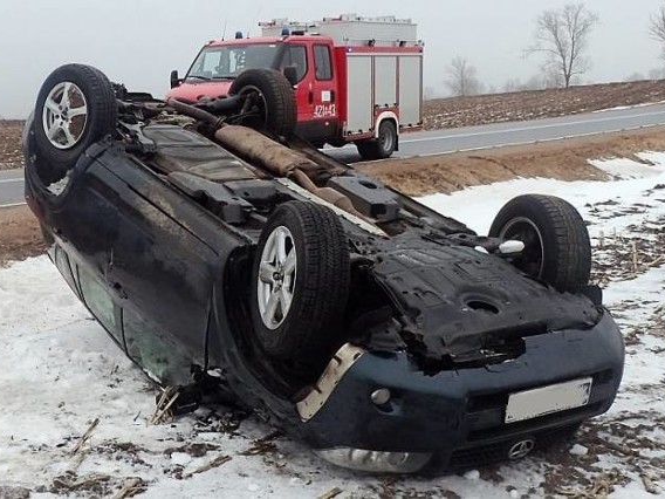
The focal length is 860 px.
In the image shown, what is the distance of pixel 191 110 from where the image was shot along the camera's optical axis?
591 cm

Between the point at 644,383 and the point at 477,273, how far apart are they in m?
1.52

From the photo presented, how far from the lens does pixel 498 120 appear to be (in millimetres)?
31257

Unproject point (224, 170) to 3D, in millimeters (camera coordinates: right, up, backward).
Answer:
(-632, 461, -4988)

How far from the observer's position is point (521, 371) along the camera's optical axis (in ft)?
11.1

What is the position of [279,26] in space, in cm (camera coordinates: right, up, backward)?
(-96, 402, -1543)

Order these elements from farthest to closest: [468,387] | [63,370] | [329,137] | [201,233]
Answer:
[329,137], [63,370], [201,233], [468,387]

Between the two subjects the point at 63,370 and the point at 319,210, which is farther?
the point at 63,370

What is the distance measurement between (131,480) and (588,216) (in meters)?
8.57

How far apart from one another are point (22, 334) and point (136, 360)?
1553 millimetres

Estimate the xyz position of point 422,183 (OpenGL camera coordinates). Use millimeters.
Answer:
(1323, 977, -12676)

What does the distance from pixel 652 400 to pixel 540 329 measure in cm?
130

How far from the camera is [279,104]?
592cm

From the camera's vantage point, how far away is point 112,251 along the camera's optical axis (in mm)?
4520

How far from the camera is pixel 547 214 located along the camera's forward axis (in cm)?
414

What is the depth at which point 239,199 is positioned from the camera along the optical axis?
14.4 feet

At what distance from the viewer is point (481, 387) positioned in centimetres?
331

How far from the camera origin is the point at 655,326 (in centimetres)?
587

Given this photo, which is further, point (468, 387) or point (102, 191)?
point (102, 191)

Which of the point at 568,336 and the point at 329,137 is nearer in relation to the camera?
the point at 568,336

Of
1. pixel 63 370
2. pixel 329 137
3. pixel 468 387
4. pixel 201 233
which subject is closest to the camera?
pixel 468 387

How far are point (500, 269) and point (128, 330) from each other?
6.62 feet

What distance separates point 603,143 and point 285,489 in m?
16.0
